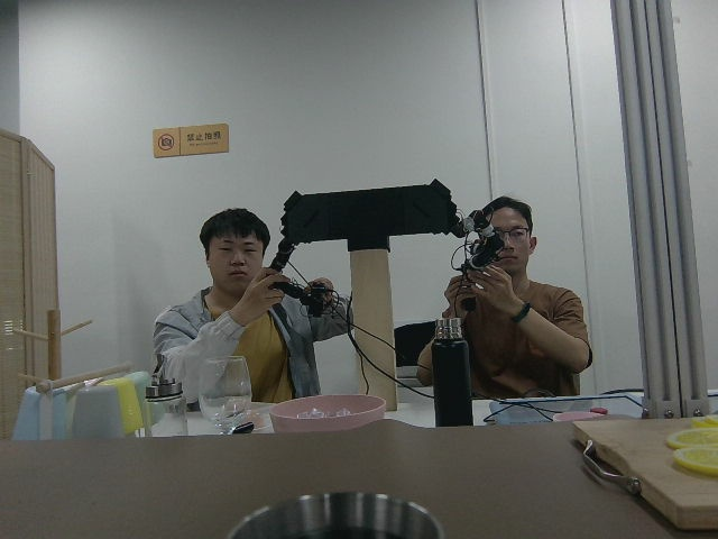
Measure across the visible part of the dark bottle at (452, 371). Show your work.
Actual size ≈ 6.6 cm
Endpoints: (433, 373), (469, 371)
Size in the image = √((469 − 433)² + (373 − 371)²) = 36 px
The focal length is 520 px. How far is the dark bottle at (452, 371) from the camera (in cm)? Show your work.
Distance from the camera = focal length × actual size ÷ size in the image = 520 × 6.6 ÷ 36 = 95.3 cm
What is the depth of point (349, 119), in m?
2.642
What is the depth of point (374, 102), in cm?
263.7
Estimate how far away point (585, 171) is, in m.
2.517
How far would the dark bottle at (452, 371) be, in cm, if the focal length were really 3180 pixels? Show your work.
Distance from the camera = focal length × actual size ÷ size in the image = 3180 × 6.6 ÷ 36 = 583.0 cm
